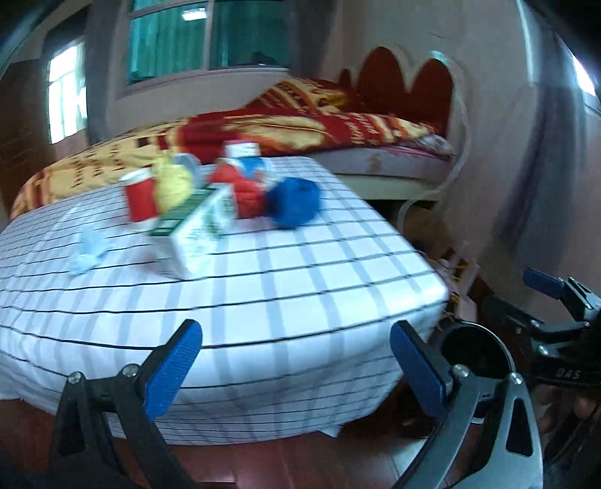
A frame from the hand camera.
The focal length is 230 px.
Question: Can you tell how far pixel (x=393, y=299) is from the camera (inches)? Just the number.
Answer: 7.6

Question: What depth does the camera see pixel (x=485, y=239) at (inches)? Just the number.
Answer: 28.5

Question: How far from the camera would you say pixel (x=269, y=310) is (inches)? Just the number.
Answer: 7.2

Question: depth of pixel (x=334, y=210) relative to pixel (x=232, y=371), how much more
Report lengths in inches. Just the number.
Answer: 6.9

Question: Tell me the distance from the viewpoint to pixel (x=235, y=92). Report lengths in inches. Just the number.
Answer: 62.3

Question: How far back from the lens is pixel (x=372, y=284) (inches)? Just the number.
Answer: 8.1

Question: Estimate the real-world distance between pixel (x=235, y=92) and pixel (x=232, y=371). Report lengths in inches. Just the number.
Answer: 83.9

